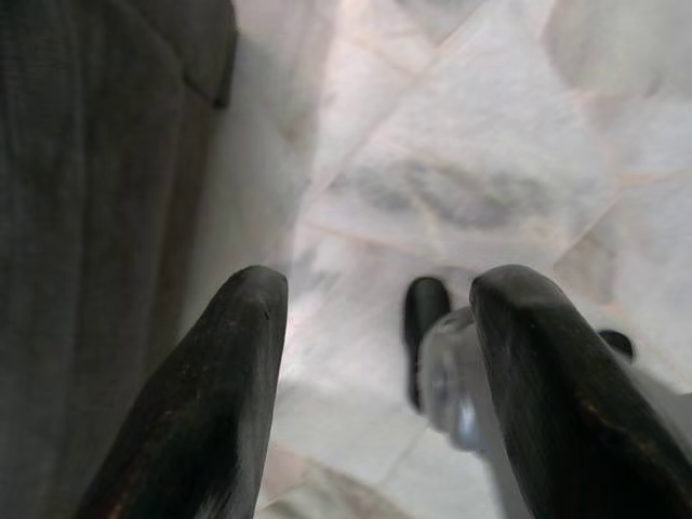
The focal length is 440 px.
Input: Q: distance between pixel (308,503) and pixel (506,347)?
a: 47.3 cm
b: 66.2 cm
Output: b
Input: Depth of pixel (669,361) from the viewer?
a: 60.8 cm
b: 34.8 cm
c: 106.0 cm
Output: a
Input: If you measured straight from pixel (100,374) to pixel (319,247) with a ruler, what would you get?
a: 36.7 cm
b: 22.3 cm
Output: a
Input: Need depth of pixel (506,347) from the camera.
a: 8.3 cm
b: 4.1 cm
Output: a
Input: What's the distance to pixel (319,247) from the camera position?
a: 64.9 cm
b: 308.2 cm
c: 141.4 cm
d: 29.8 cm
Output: a
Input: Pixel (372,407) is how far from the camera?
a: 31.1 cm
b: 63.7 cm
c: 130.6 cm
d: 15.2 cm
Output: b
